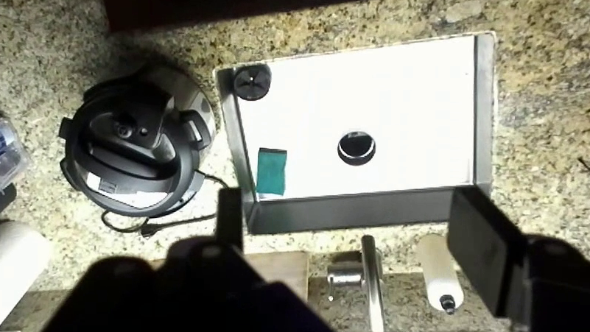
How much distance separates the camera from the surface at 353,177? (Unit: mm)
1316

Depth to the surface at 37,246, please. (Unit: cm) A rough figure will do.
123

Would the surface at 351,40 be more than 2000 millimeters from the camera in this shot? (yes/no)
No

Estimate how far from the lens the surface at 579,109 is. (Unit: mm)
1051

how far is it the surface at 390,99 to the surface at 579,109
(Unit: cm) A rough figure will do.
36

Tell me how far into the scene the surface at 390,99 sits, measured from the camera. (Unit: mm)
1225

